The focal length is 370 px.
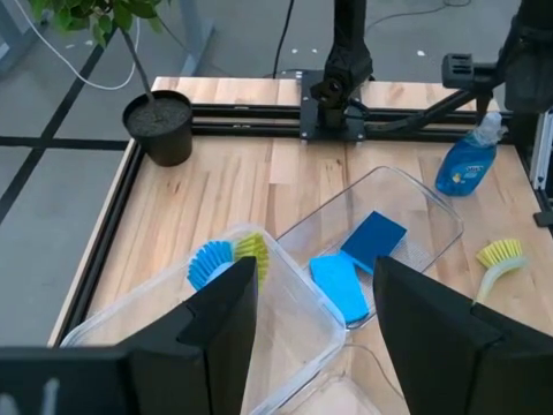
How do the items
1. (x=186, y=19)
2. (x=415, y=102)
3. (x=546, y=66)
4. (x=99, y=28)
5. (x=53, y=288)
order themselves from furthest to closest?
(x=186, y=19) > (x=53, y=288) > (x=415, y=102) > (x=99, y=28) > (x=546, y=66)

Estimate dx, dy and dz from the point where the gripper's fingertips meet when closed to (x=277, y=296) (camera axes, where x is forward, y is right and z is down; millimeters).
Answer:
(445, -11, 113)

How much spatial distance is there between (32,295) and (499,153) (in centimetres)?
165.1

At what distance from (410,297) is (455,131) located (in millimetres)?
742

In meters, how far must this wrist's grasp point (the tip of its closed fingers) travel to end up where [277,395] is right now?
0.285

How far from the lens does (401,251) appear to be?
592mm

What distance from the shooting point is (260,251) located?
0.427m

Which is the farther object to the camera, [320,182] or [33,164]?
[33,164]

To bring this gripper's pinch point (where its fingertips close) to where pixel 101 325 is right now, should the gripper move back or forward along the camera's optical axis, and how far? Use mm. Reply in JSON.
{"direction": "forward", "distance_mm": 283}

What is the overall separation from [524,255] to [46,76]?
8.799 ft

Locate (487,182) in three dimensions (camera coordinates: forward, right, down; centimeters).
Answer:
(66.9, 38.6, -4.5)

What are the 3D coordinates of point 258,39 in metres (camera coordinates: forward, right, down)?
(2.530, -0.120, -1.133)

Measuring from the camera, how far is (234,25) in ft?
8.657

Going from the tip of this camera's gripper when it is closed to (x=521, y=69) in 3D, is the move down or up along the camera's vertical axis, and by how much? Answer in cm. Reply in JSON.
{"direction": "up", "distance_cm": 17.9}

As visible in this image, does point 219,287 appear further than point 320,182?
No

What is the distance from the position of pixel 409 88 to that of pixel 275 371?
2.150 ft

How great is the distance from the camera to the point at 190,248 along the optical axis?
60.7 centimetres

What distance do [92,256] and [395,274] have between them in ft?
1.957

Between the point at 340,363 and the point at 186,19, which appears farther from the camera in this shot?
the point at 186,19

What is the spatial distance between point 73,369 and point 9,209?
6.834 ft

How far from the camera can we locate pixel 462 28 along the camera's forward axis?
2.554 metres

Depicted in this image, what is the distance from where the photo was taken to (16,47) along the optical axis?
8.010 feet

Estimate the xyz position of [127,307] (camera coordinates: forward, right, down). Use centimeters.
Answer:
(40.2, -16.0, 10.8)

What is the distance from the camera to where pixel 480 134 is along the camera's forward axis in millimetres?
548

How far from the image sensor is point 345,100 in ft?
2.190

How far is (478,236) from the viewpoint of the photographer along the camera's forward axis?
604 mm

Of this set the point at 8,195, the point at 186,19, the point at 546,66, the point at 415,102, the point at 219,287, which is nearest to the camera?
the point at 219,287
